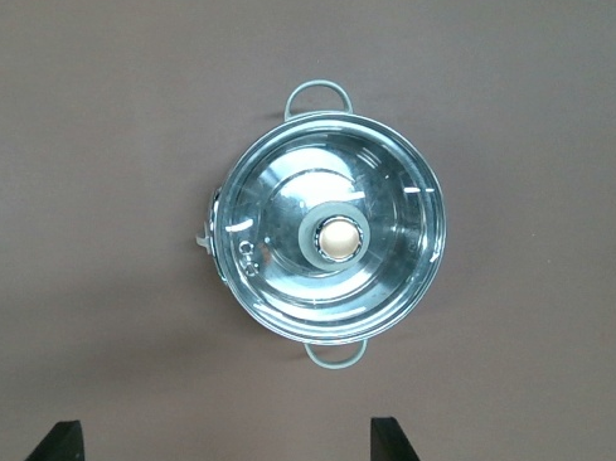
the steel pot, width Roughly 0.240 metres.
